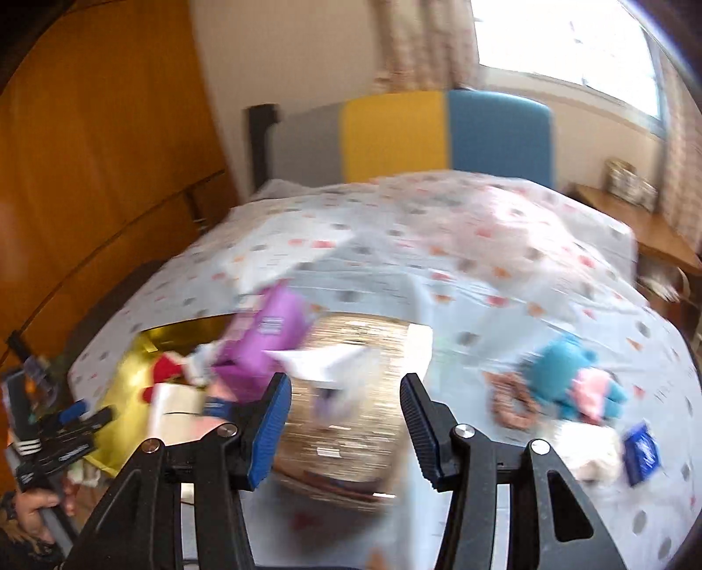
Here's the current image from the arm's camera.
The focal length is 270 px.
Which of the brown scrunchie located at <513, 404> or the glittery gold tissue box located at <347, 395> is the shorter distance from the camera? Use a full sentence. Between the brown scrunchie located at <513, 404> and the glittery gold tissue box located at <347, 395>, the one more in the foreground is the glittery gold tissue box.
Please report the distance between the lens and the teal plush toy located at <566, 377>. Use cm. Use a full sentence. The estimated depth of the teal plush toy located at <566, 377> from the camera is 21.1cm.
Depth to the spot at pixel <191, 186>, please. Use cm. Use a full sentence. In camera coordinates, the spot at pixel <191, 186> has a depth of 118.8cm.
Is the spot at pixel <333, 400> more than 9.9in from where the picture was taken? no
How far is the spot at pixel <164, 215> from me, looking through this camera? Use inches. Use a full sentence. Looking through the camera, the spot at pixel <164, 215> is about 42.5in away.
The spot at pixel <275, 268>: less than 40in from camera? yes
